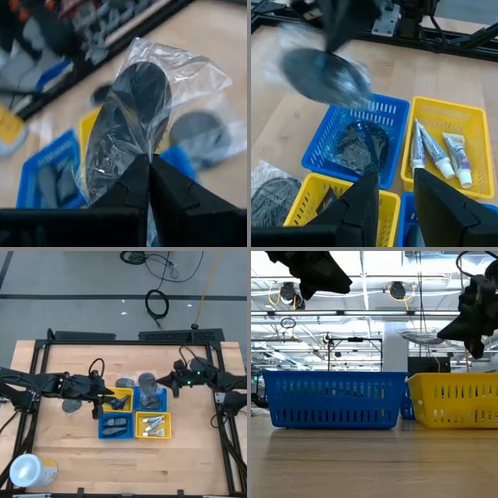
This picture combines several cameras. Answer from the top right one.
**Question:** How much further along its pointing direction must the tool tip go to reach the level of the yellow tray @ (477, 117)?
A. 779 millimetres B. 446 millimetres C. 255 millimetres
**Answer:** C

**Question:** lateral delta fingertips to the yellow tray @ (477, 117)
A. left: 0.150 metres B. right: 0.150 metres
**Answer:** B

